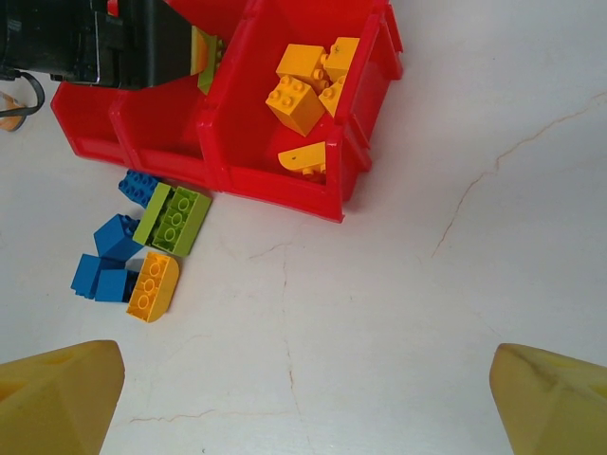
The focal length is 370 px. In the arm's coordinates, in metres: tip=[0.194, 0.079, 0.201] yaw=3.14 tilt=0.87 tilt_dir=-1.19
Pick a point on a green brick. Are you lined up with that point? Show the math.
Green brick: at (173, 218)
Spot straight below the gripper: (415, 354)
Error right in the picture ≈ -0.215 m
Error up in the picture ≈ 0.125 m
Picture right, in the arm's axes = (cos(yaw), sin(yaw)) = (cos(3.14), sin(3.14)) = (-1.000, 0.002)
Picture up, in the arm's axes = (-sin(yaw), cos(yaw)) = (-0.002, -1.000)
Move = error right · picture right + error up · picture up = -0.215 · (-1.000, 0.002) + 0.125 · (-0.002, -1.000) = (0.215, -0.125) m
New position = tip + move = (0.194, 0.079) + (0.215, -0.125) = (0.409, -0.046) m
Distance to move = √(0.215² + (-0.125)²) = 0.249 m
Lined up (within 0.02 m)? 0.249 ≥ 0.02, so no
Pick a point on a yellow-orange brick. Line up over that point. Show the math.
Yellow-orange brick: at (154, 286)
Spot straight below the gripper: (415, 354)
Error right in the picture ≈ -0.230 m
Error up in the picture ≈ 0.059 m
Picture right, in the arm's axes = (cos(yaw), sin(yaw)) = (cos(3.14), sin(3.14)) = (-1.000, 0.002)
Picture up, in the arm's axes = (-sin(yaw), cos(yaw)) = (-0.002, -1.000)
Move = error right · picture right + error up · picture up = -0.230 · (-1.000, 0.002) + 0.059 · (-0.002, -1.000) = (0.230, -0.059) m
New position = tip + move = (0.194, 0.079) + (0.230, -0.059) = (0.424, 0.020) m
Distance to move = √(0.230² + (-0.059)²) = 0.237 m
Lined up before the move (within 0.02 m)? 0.237 ≥ 0.02, so no
